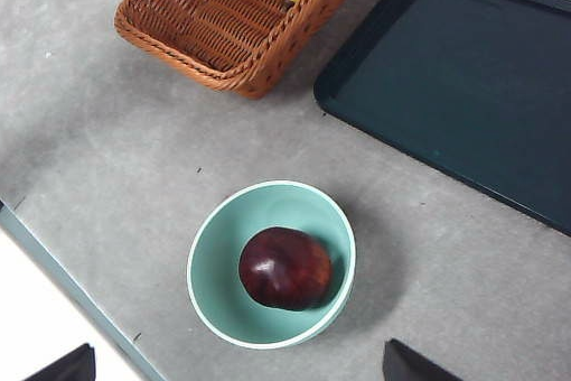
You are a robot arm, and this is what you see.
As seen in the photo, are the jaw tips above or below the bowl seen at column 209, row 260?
below
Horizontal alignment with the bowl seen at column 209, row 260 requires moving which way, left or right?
left
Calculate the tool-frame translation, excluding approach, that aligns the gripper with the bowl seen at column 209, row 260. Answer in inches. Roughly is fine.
left: 1 inch / down: 3 inches
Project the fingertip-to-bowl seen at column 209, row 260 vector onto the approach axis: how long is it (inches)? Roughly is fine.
~9 inches
